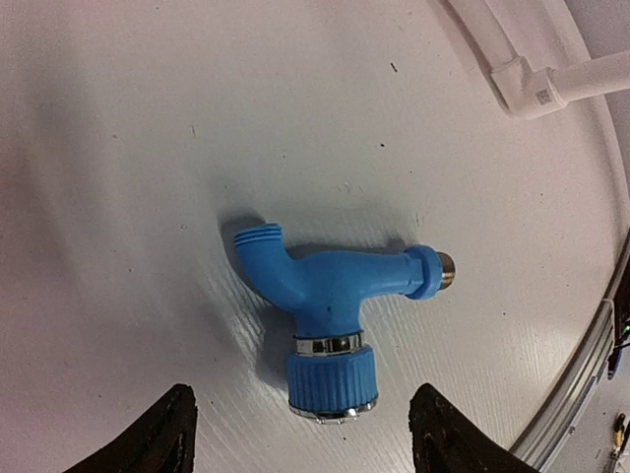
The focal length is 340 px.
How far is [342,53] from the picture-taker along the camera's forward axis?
0.166m

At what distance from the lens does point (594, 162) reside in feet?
1.065

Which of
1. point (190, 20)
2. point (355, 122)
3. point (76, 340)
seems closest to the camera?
point (76, 340)

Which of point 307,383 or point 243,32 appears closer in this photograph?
point 307,383

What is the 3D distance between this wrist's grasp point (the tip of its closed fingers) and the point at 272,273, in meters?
0.050

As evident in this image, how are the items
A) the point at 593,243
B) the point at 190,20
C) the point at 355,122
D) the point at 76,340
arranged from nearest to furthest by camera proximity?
the point at 76,340
the point at 190,20
the point at 355,122
the point at 593,243

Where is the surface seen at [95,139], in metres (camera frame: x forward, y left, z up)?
(0.116, 0.087, 0.038)

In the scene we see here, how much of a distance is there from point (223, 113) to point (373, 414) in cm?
17.3

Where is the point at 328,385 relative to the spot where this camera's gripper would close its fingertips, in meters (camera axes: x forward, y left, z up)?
(0.023, -0.008, -0.007)

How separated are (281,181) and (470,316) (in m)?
0.152

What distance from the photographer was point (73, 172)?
4.42 inches

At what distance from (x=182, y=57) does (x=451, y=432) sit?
17.0 cm

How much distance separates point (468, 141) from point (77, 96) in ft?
0.743

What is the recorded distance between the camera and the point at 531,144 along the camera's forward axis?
0.243 m

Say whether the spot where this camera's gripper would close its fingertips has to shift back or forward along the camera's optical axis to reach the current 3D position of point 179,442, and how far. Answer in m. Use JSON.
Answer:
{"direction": "back", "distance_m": 0.018}

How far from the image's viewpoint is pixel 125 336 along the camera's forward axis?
0.390ft

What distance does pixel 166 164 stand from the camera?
129mm

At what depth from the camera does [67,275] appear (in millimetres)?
110

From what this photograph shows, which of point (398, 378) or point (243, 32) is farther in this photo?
point (398, 378)

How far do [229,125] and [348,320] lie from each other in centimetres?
9.7

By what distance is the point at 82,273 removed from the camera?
0.370 ft

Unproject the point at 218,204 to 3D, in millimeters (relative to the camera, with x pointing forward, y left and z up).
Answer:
(137, 37, 11)

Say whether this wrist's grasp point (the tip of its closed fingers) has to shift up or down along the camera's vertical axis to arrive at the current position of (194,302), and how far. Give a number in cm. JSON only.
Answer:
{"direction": "up", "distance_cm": 2.2}

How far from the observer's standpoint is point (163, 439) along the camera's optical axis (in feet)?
0.213

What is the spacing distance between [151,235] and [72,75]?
8.1cm

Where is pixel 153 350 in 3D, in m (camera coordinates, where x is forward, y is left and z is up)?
(0.123, 0.064, -0.050)
